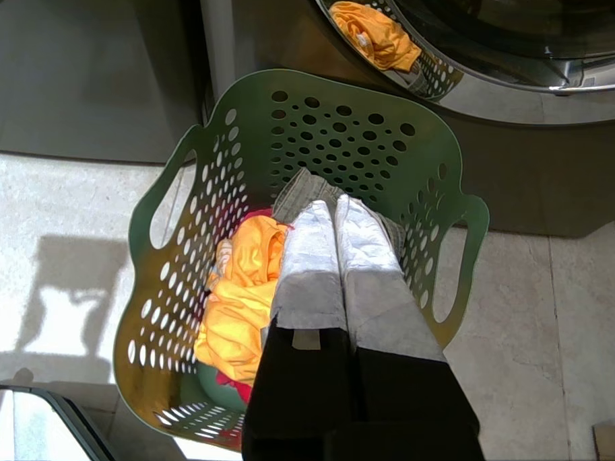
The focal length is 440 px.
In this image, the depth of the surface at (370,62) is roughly 44.3 centimeters.
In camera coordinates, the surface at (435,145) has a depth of 49.6 centimeters.
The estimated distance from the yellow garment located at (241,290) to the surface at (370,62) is 28.8 centimeters.
